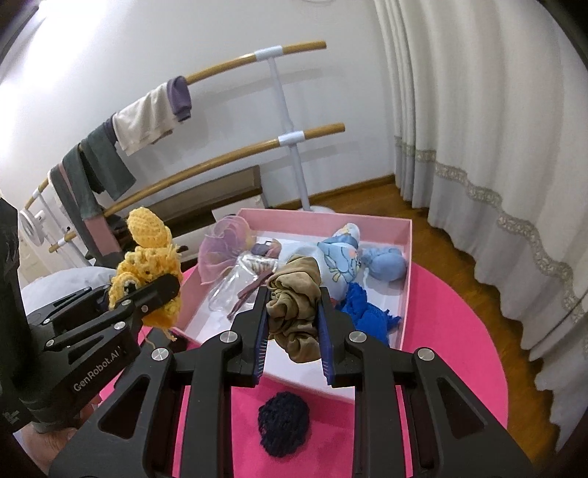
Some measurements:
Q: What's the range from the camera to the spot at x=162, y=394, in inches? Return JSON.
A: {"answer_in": 1.8}
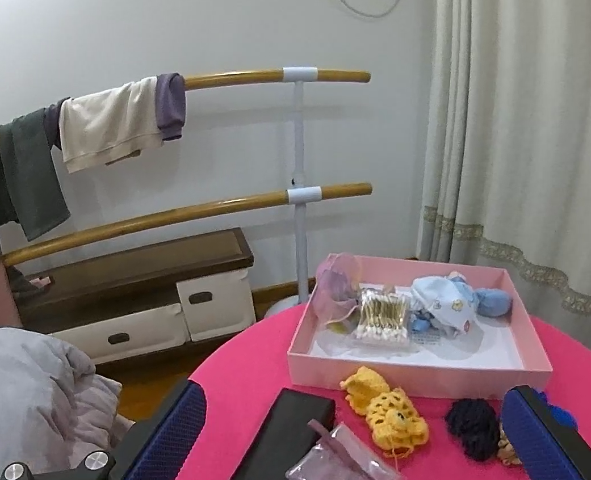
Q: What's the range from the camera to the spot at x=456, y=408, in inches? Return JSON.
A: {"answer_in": 11.5}
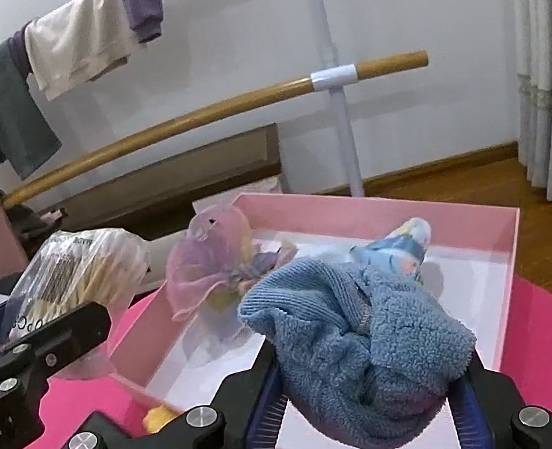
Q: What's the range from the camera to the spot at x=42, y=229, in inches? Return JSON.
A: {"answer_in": 56.2}
